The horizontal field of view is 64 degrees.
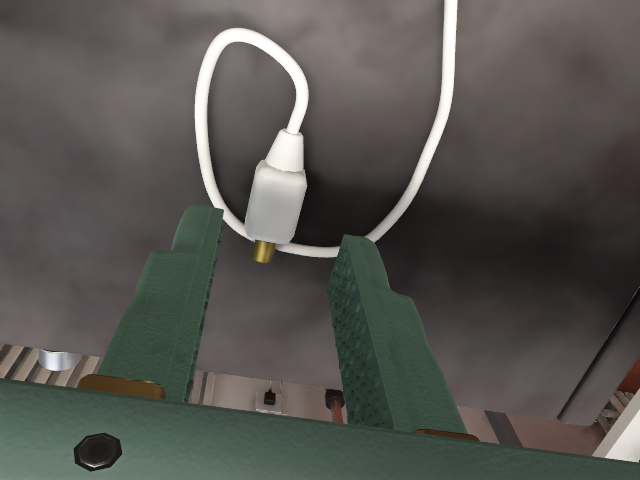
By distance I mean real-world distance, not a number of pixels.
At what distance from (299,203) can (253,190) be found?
0.054 feet

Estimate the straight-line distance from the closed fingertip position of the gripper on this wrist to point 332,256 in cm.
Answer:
5.0

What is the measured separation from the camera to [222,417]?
0.06 meters

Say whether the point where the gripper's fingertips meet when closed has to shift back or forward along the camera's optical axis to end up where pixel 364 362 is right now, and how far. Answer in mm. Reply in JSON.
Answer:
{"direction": "back", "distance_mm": 43}

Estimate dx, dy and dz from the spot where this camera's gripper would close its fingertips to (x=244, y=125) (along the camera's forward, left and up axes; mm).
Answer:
(24, 14, 42)

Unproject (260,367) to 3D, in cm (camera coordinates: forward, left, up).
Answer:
(22.7, 2.6, -5.7)

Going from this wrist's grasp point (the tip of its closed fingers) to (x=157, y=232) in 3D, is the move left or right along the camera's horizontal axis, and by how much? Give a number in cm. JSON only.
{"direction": "left", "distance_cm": 4.9}

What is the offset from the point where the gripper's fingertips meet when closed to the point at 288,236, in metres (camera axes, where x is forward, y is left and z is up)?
(0.028, -0.001, 0.004)

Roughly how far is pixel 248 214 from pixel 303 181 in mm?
23

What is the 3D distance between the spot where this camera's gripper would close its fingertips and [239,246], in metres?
0.05

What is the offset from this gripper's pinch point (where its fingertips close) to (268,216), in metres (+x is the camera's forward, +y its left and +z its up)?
(0.023, 0.005, 0.011)

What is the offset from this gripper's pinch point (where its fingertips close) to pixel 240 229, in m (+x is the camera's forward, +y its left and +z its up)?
(0.038, 0.017, 0.007)

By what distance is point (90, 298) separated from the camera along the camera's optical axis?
0.20m

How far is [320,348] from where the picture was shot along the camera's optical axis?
0.22m

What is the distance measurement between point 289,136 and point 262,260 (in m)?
0.05

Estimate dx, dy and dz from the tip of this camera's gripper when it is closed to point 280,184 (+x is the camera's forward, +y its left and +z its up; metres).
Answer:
(0.018, 0.001, 0.022)

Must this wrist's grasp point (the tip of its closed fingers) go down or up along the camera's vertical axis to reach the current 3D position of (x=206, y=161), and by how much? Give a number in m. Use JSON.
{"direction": "up", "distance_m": 0.030}

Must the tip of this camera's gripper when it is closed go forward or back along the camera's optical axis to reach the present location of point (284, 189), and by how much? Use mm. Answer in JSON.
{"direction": "forward", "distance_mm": 19}

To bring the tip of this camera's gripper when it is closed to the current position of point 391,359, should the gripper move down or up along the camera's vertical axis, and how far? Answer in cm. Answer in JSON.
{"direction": "down", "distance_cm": 2.1}

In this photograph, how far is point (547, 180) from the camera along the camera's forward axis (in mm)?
195
